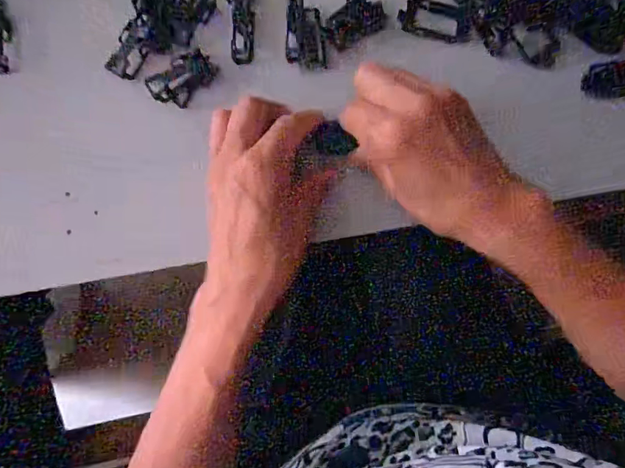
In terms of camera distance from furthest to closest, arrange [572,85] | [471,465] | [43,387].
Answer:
1. [43,387]
2. [572,85]
3. [471,465]

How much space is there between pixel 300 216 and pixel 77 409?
0.514 metres

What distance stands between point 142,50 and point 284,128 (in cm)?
13.5

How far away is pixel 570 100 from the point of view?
12.87 inches

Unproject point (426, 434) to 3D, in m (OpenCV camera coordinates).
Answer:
(0.091, 0.159, 0.357)

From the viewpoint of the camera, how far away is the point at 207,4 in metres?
0.334

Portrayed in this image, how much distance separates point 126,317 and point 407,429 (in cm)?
46.8

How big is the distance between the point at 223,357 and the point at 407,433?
175mm

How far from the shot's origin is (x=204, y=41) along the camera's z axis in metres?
0.336

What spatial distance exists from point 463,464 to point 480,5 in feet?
0.992

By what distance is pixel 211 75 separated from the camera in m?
0.337

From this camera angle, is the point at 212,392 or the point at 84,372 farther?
the point at 84,372

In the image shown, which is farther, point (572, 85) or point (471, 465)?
point (572, 85)

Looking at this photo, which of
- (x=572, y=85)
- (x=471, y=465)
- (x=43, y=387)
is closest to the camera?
(x=471, y=465)

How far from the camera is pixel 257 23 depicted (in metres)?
0.333

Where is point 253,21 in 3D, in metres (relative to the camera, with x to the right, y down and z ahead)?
(-0.041, -0.152, 0.334)

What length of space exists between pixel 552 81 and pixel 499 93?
0.122 feet

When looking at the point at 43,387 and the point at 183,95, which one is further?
the point at 43,387

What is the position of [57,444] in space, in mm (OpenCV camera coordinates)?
(-328, 273, 615)

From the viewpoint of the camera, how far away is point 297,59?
32.8 cm

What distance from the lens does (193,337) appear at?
29.4 centimetres

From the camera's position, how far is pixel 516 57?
323 mm

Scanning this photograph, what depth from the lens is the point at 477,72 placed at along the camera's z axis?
334mm
